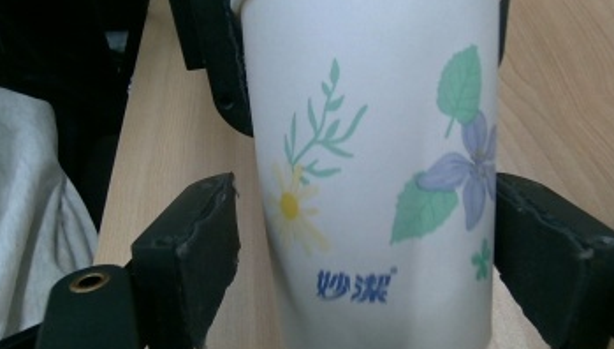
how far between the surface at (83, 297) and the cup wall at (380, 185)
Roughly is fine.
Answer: 5 centimeters.
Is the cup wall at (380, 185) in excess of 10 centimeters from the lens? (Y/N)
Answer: N.
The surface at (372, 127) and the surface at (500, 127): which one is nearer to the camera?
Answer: The surface at (372, 127).
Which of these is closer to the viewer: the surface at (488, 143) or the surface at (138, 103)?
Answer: The surface at (488, 143).
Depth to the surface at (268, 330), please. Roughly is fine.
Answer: 17 centimeters.
